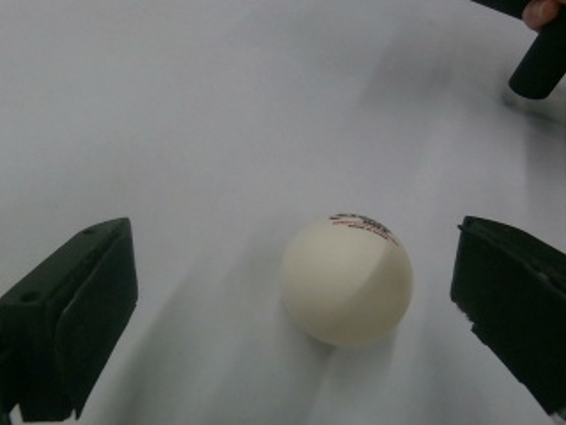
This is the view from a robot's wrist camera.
more distant: the surface at <107, 349> or the surface at <462, 162>: The surface at <462, 162>
more distant: the surface at <390, 211> or the surface at <71, 355>: The surface at <390, 211>
more distant: the surface at <122, 149> or the surface at <55, 224>: The surface at <122, 149>
camera depth of the surface at <289, 307>: 119 millimetres
dist the surface at <71, 355> to the surface at <107, 349>: 14 millimetres
distance from the surface at <462, 162> to the surface at <55, 224>: 195 millimetres
